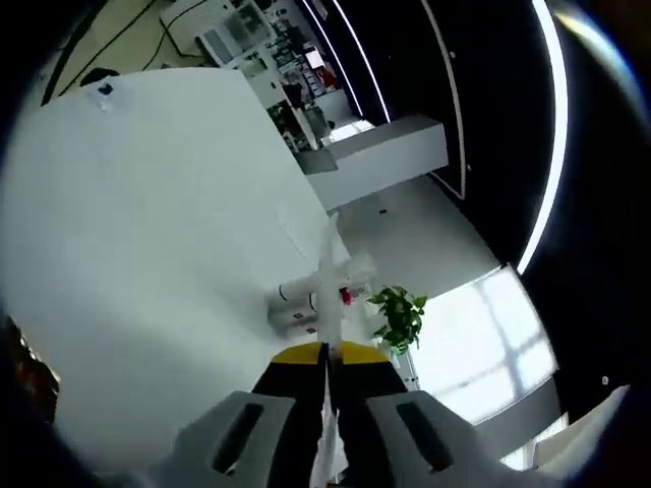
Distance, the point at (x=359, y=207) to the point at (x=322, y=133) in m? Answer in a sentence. The 3D distance between the point at (x=359, y=207) and the point at (x=322, y=133) comes to 1.53 meters.
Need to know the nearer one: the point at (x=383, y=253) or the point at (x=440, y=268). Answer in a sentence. Of the point at (x=383, y=253) and the point at (x=440, y=268), the lower depth value goes to the point at (x=440, y=268).
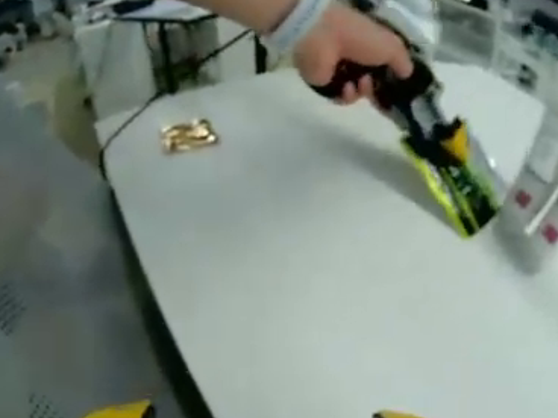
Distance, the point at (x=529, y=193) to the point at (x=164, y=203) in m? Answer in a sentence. The 3D distance between the point at (x=529, y=193) and the point at (x=164, y=203) comes to 0.34 meters.
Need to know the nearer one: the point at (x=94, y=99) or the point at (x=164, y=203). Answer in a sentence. Of the point at (x=94, y=99) and the point at (x=164, y=203), the lower depth value goes to the point at (x=164, y=203).
